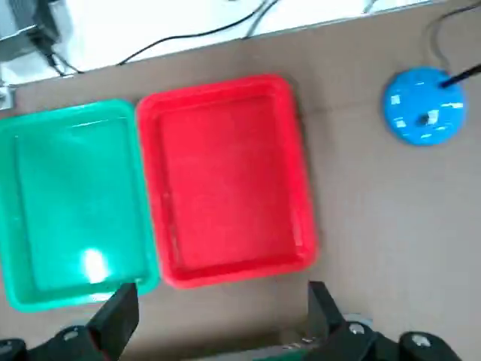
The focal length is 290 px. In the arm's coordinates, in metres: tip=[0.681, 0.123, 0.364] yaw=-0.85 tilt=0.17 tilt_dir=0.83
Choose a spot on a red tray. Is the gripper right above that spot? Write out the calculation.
Red tray: pixel (226, 173)
Going straight down, the gripper lands at: (241, 223)
Gap right in the picture ≈ -0.026 m
Gap up in the picture ≈ 0.089 m
Picture right, in the arm's axes = (cos(yaw), sin(yaw)) = (cos(-0.85), sin(-0.85)) = (0.660, -0.751)
Picture up, in the arm's axes = (-sin(yaw), cos(yaw)) = (0.751, 0.660)
Move = gap right × picture right + gap up × picture up = -0.026 × (0.660, -0.751) + 0.089 × (0.751, 0.660) = (0.050, 0.078) m
New position = tip + move = (0.681, 0.123) + (0.050, 0.078) = (0.731, 0.201) m
Length of the move = √(0.050² + 0.078²) = 0.093 m
Lined up (within 0.02 m)? 0.093 ≥ 0.02, so no
